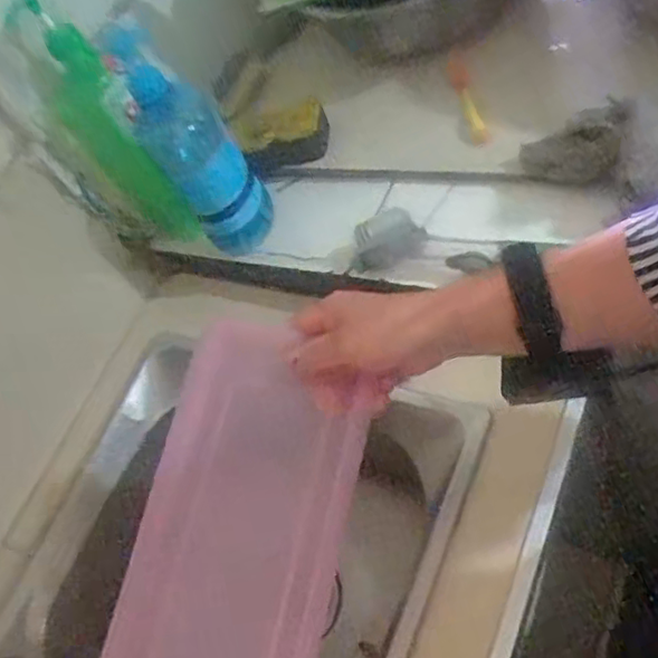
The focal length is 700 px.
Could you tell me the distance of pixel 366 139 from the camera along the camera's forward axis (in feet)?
2.740

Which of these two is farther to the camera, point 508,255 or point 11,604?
point 11,604

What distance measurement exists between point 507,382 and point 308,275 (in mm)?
290

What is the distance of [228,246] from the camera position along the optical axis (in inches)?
31.34

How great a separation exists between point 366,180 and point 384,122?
8.8cm

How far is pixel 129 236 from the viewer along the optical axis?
82.3 cm

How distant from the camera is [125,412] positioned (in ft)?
2.619

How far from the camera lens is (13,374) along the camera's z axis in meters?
0.718

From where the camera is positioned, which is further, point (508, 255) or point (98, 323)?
point (98, 323)

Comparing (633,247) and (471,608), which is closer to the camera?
(633,247)

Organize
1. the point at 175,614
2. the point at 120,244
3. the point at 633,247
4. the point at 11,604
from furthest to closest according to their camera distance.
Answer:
the point at 120,244 → the point at 11,604 → the point at 175,614 → the point at 633,247

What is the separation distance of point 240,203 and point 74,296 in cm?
20.8

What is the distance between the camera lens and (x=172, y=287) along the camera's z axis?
844mm

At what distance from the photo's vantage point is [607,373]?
1.568 ft

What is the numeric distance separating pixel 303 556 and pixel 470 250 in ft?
1.011

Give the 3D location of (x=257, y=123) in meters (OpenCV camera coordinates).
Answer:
(-0.081, -0.232, 0.793)

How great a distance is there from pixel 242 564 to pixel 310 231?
434 mm

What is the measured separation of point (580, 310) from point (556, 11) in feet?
1.863

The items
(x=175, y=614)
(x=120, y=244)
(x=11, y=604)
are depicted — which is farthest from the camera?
(x=120, y=244)

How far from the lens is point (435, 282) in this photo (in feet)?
2.175

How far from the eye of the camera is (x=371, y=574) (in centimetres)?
74.0

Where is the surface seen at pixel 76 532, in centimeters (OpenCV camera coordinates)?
(-28.1, 22.6, 77.8)

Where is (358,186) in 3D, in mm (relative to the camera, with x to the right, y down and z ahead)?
(33, -163, 804)
